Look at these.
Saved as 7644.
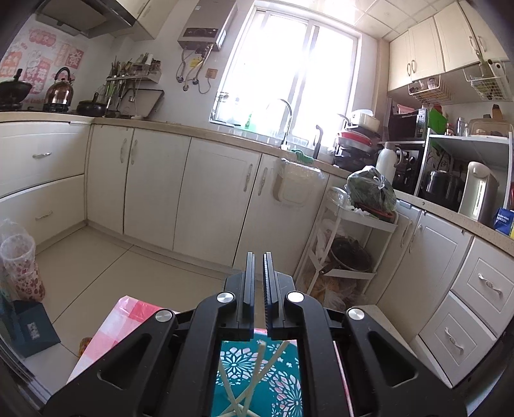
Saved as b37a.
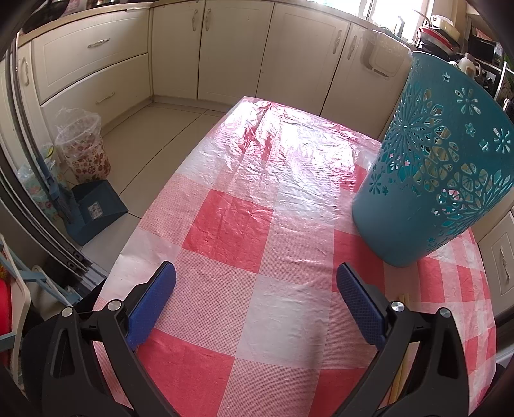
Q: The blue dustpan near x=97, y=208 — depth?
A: 22.0 inches
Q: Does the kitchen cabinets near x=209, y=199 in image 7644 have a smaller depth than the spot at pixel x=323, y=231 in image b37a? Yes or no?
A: no
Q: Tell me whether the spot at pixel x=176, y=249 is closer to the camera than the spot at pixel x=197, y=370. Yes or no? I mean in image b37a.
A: no
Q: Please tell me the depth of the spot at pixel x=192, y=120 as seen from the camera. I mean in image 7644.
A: 53.8 inches
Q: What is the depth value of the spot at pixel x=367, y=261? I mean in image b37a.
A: 5.6 inches
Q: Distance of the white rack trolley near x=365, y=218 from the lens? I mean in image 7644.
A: 29.2 inches
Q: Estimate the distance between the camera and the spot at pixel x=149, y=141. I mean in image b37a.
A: 33.5 inches
